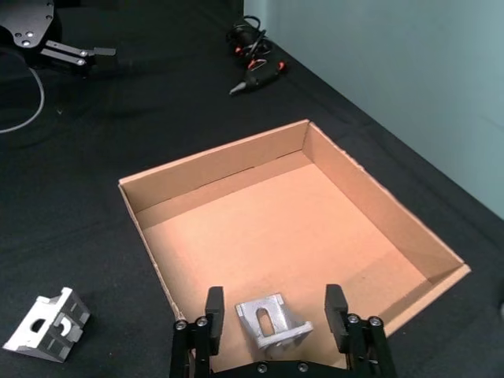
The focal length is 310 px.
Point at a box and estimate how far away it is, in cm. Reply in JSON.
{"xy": [268, 213], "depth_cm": 29.6}
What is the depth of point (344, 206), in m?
0.311
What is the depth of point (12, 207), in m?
0.273
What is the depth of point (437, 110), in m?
0.613
